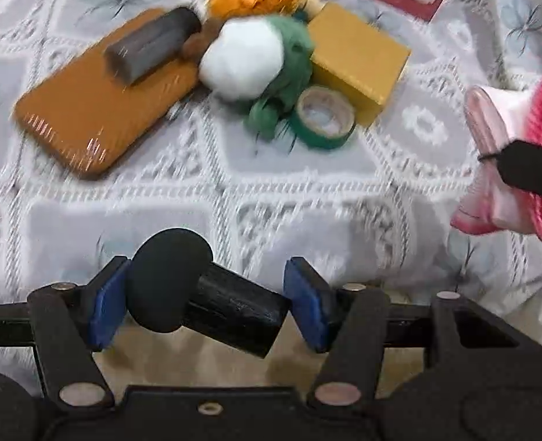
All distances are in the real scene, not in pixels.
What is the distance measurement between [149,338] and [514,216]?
0.208m

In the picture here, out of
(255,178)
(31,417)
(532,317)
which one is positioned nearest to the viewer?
(31,417)

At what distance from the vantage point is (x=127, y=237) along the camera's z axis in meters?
0.231

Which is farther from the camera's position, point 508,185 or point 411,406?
point 508,185

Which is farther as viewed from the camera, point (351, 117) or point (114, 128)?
point (351, 117)

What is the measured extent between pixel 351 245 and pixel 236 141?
102mm

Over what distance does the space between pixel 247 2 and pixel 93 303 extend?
25.5cm

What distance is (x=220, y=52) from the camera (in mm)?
254

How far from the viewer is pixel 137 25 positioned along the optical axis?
28.1 cm

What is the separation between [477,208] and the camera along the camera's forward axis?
0.604ft

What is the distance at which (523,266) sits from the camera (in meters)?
0.323

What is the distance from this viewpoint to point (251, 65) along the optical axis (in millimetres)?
252

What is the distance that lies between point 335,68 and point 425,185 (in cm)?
10.8

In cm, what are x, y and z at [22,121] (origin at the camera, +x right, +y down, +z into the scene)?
(-15.1, -5.8, 22.9)

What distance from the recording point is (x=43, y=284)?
0.688ft

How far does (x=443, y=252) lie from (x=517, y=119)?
15.7cm

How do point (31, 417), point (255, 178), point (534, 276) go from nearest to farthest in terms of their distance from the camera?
point (31, 417) → point (255, 178) → point (534, 276)

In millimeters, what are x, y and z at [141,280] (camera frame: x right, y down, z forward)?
(-40, 19, 131)

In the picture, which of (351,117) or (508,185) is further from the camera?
(351,117)

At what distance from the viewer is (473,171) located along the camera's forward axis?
33.2 centimetres

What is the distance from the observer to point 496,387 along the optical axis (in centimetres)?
6.2

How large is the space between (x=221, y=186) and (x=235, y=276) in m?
0.125

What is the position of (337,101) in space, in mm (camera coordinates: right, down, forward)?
(50, -86, 309)
